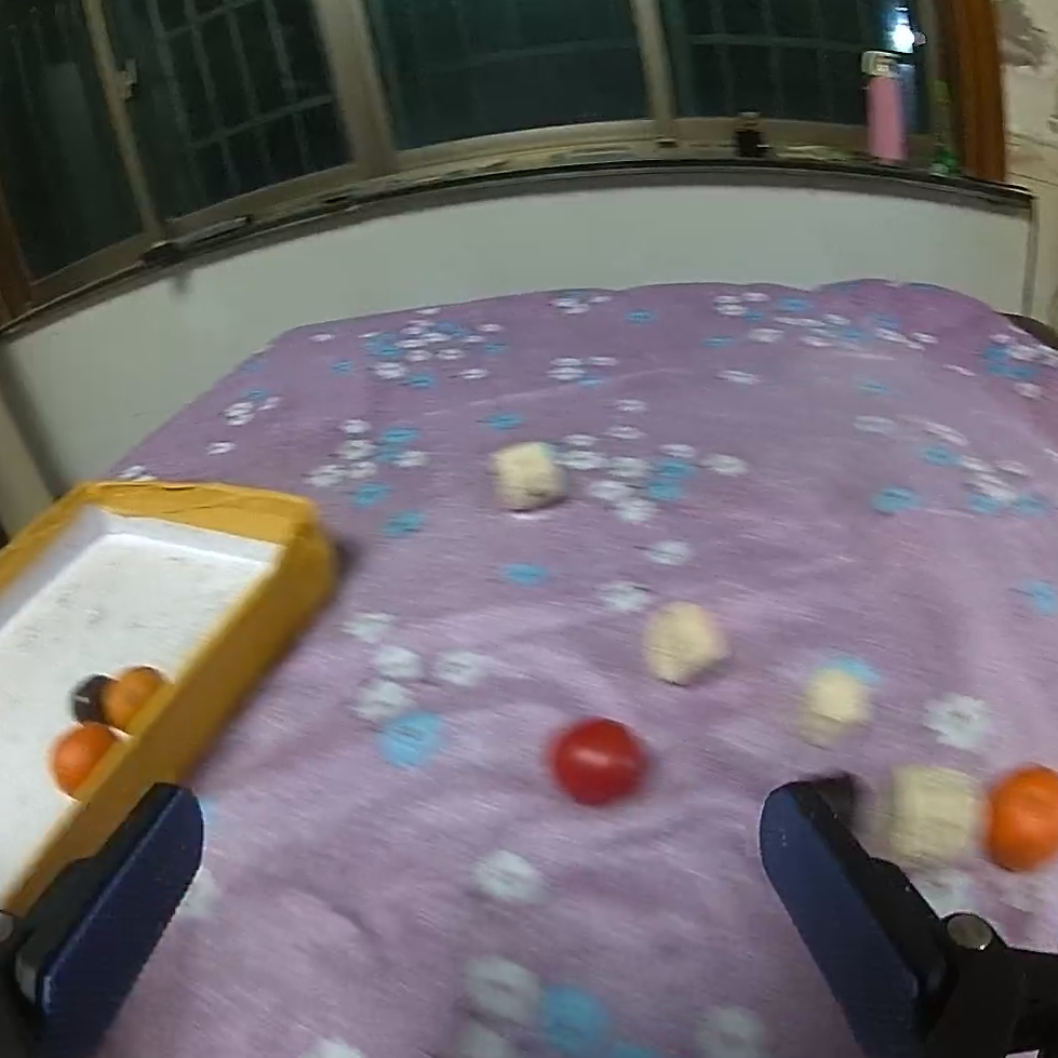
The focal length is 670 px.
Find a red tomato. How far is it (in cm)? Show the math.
Pixel: (597, 754)
Edge pixels: (557, 782), (638, 741)
Apparent size = √((638 - 557)² + (782 - 741)²) = 91 px
Real size ≈ 2.9 cm
Distance from the camera = focal length × real size / apparent size = 670 × 2.9 / 91 = 21.4 cm
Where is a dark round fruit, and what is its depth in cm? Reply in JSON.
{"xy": [86, 700], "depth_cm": 26.5}
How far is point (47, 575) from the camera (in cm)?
37.6
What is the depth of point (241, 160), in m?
1.322
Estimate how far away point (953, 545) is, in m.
0.245
